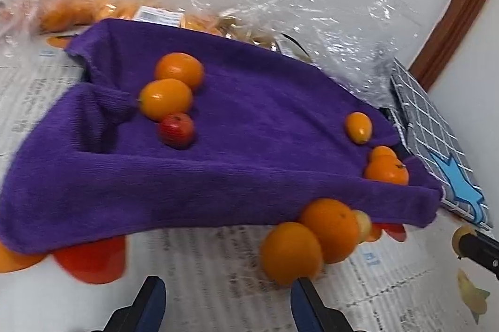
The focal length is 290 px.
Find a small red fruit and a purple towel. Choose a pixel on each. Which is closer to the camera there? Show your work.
Small red fruit: at (177, 126), depth ≈ 17.2 cm
Purple towel: at (93, 173), depth ≈ 11.3 cm
Compare the depths: 11.3 < 17.2
Closer: purple towel
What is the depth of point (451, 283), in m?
0.222
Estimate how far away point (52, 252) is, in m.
0.115
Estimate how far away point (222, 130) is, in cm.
21.5
